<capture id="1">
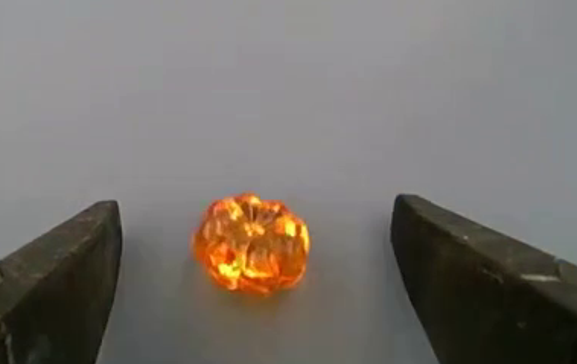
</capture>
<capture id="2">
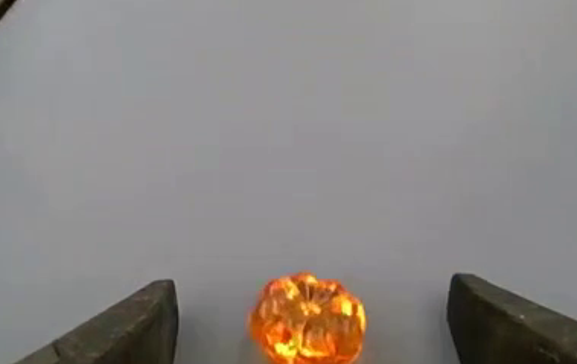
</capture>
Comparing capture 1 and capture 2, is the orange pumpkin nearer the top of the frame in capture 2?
no
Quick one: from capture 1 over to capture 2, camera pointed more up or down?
up
